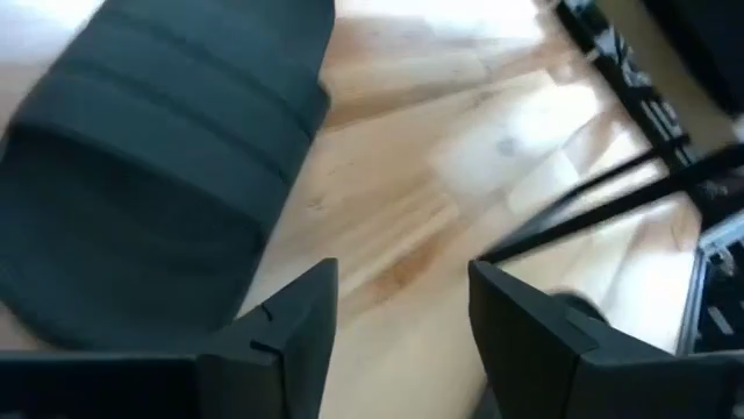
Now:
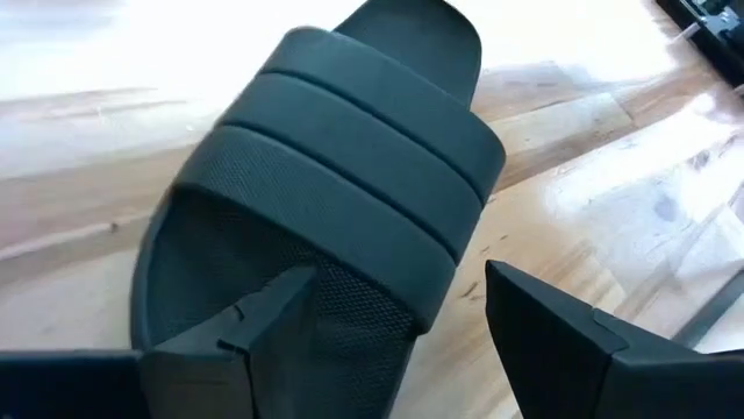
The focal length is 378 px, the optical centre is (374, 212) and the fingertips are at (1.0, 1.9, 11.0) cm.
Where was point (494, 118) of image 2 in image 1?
[352, 62]
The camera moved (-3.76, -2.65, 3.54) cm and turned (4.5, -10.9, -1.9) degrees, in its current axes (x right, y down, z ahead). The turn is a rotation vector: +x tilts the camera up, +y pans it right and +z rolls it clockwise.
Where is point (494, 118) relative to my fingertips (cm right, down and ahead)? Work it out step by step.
Same point in image 1: (352, 62)
Lens distortion: small
Corrected for the turn = (352, 62) rotated by (-4.5, 10.9, 1.9) degrees = (428, 95)
Disparity in x = 428 - 494 = -66 px
Pixels from centre = 428 - 374 = 54 px
Depth = (focal length * move right - pixels from centre * move ahead) / disparity = (378 * (-3.76) - 54 * 3.54) / (-66) = (-1421.28 - 191.16) / (-66) = -1612.44 / (-66) = 24.4 cm
Right of the camera = (x - centre x) * depth / focal length = (494 - 374) * 24.4 / 378 = 7.7 cm
Down from the camera = (y - centre y) * depth / focal length = (118 - 212) * 24.4 / 378 = -6.1 cm
From the fingertips = (right, down, depth) - fingertips = (7.7, -6.1, 24.4) - (1.0, 1.9, 11.0) = (6.7, -8.0, 13.4) cm
If I closed now, would that point be between the fingertips? no
